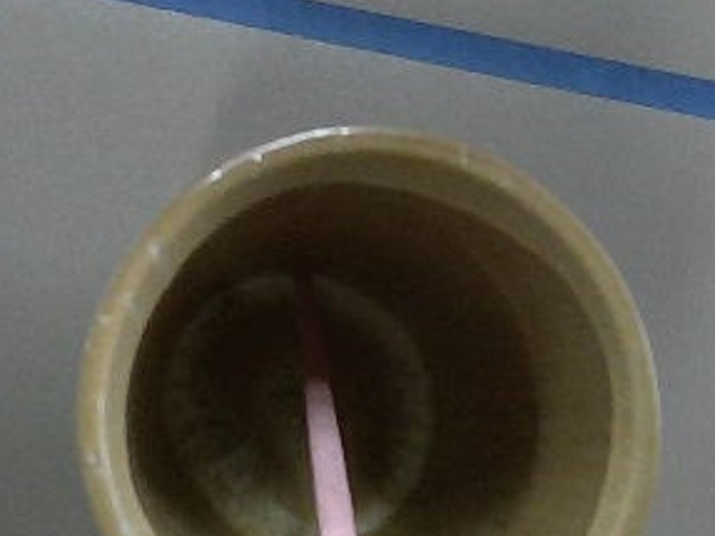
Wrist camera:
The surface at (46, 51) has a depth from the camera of 11.3 inches.
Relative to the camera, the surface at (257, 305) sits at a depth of 10.8 inches.
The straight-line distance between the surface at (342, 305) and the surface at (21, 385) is 3.2 inches.
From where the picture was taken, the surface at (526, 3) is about 11.9 inches away.
